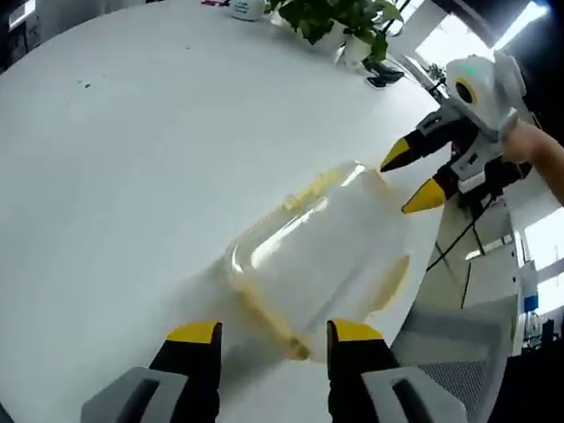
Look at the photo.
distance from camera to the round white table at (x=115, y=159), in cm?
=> 18.1 centimeters
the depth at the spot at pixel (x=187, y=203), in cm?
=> 19.7 centimeters
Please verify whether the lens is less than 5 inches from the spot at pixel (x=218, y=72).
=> no
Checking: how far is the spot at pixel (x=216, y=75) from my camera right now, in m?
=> 0.294 meters
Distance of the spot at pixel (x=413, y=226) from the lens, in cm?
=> 32.2 centimeters
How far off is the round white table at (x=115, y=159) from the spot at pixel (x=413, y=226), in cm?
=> 43.9 centimeters
